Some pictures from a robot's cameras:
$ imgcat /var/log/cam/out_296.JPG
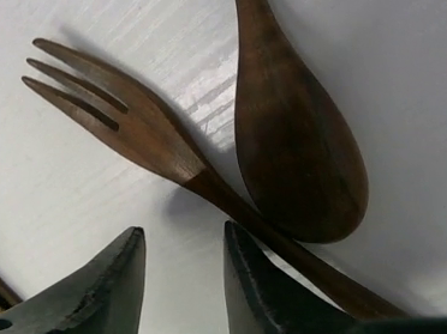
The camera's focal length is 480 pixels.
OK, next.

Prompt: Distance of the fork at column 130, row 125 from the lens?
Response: approx. 5.7 inches

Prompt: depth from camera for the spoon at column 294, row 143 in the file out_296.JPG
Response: approx. 4.9 inches

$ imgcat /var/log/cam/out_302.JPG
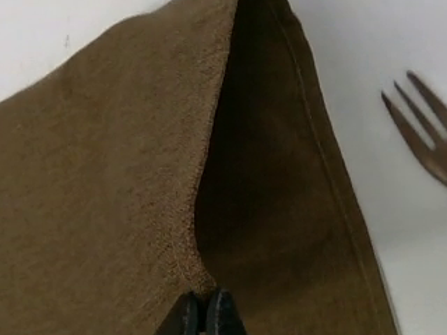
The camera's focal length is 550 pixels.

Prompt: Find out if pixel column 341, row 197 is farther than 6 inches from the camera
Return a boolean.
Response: true

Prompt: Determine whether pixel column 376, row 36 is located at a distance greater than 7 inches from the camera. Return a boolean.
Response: true

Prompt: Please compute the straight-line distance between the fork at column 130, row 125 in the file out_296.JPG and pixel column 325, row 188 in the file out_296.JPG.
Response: approx. 2.4 inches

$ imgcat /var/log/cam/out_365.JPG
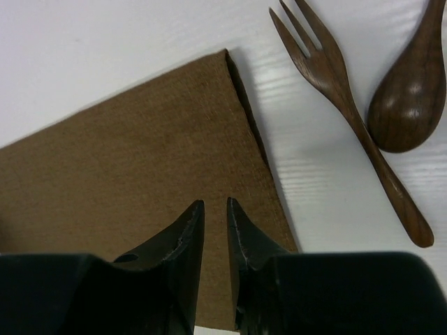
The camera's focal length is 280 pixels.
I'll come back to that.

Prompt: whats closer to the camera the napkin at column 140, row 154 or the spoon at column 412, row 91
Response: the spoon

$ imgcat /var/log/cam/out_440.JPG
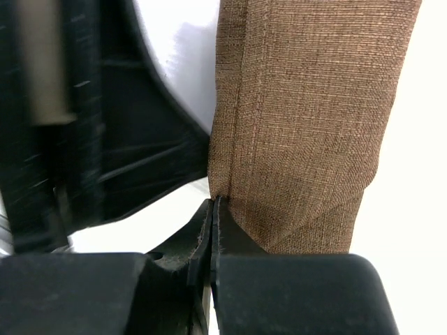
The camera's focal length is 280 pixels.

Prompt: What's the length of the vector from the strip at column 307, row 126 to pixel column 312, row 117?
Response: approx. 0.2 inches

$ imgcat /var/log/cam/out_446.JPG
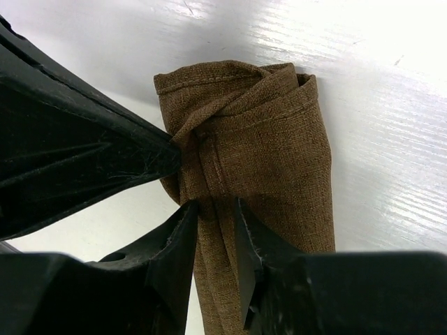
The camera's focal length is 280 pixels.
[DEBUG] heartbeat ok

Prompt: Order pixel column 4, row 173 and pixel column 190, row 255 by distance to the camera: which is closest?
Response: pixel column 4, row 173

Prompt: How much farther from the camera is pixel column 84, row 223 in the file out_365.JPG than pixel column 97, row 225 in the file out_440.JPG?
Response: 8.6 inches

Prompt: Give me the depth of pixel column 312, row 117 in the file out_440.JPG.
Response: approx. 5.1 inches

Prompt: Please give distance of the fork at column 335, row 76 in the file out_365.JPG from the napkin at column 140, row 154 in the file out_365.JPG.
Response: approx. 6.6 inches

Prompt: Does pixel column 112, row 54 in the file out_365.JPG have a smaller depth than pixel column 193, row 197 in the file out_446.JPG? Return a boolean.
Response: false

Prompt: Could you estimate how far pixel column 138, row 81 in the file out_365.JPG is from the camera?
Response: approx. 8.5 inches

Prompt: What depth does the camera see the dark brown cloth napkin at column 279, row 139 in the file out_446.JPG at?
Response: approx. 5.4 inches

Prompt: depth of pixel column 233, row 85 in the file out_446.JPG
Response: approx. 5.5 inches

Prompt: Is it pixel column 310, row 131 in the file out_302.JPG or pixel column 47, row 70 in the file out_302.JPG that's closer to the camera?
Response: pixel column 310, row 131 in the file out_302.JPG

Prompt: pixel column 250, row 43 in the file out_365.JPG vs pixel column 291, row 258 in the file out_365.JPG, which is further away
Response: pixel column 250, row 43 in the file out_365.JPG

